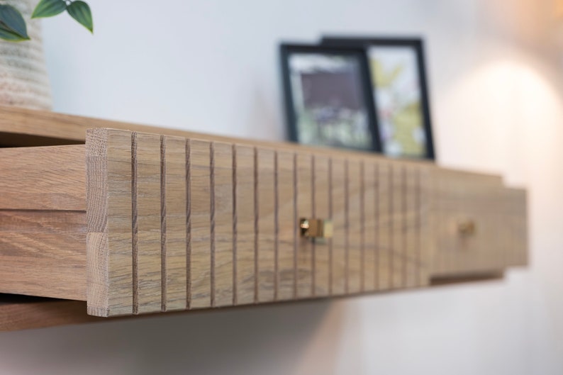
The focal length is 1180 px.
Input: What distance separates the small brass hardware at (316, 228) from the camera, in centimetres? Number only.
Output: 111.3
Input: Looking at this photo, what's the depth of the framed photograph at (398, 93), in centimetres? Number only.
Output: 167.5
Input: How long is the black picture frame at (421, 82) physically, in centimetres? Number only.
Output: 20.0
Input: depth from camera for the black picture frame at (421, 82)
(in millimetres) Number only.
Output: 1722
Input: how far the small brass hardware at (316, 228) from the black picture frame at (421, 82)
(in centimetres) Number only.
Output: 66.1
